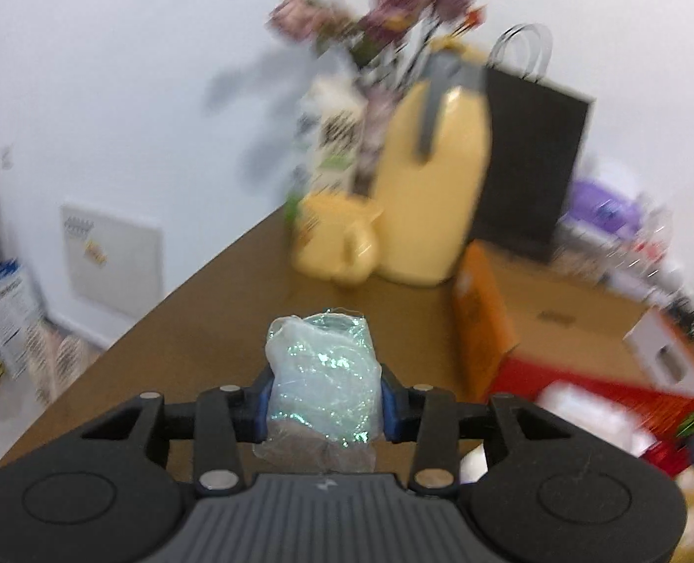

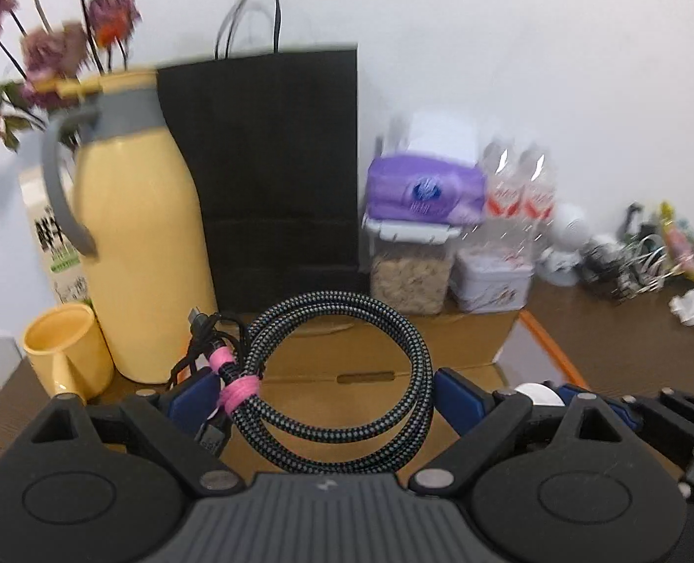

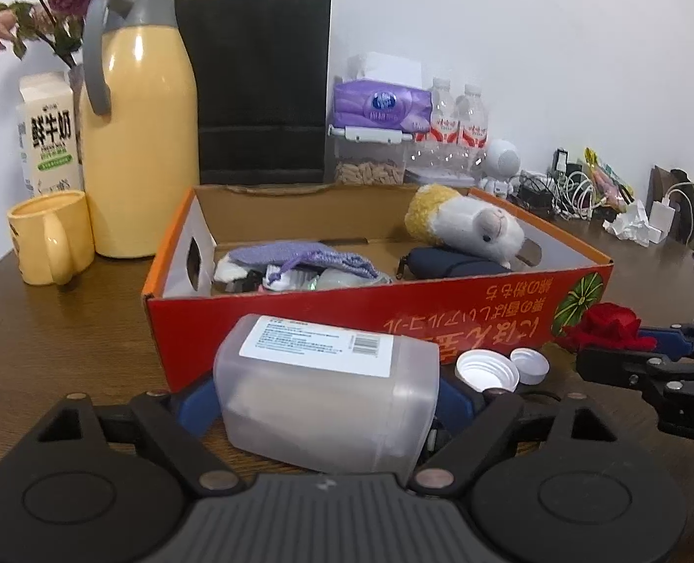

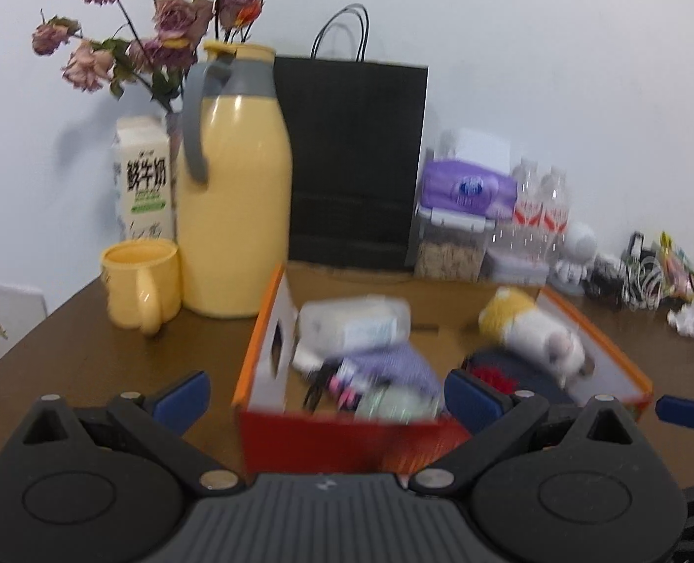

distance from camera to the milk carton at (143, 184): 432 millimeters
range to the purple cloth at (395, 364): 288 millimeters
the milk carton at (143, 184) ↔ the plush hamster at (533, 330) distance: 496 millimeters
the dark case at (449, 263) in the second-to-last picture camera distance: 303 millimeters
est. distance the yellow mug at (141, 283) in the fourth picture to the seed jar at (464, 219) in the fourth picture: 410 millimeters
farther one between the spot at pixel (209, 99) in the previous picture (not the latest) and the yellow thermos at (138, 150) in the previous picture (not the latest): the spot at pixel (209, 99) in the previous picture (not the latest)
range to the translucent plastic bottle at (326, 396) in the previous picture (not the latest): 119 millimeters
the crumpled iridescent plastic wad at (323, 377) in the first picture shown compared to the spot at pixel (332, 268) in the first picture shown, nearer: the crumpled iridescent plastic wad at (323, 377) in the first picture shown
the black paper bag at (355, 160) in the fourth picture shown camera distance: 494 millimeters
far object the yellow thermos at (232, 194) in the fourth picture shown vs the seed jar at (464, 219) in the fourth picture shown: the seed jar
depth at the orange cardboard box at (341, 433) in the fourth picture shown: 196 millimeters
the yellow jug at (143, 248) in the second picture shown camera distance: 288 millimeters
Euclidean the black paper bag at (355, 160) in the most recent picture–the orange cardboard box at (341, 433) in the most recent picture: 392 millimeters
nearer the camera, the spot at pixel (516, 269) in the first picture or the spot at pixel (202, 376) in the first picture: the spot at pixel (202, 376) in the first picture
